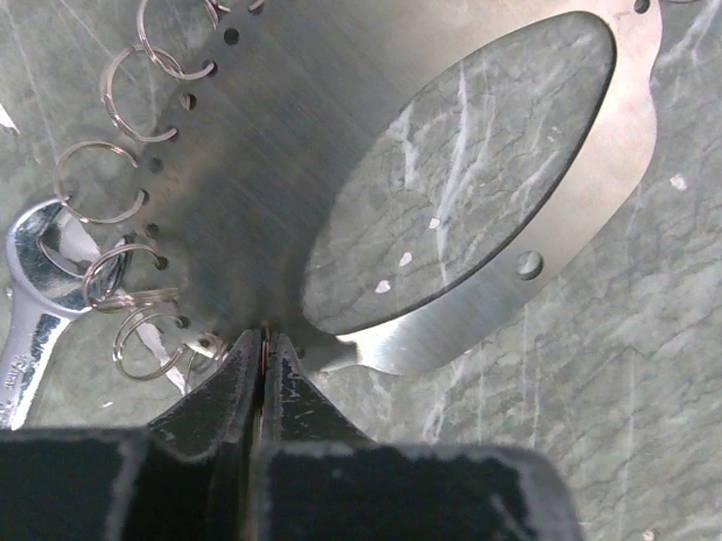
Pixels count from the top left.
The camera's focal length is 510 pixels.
end effector tip to the silver wrench distance:
65 mm
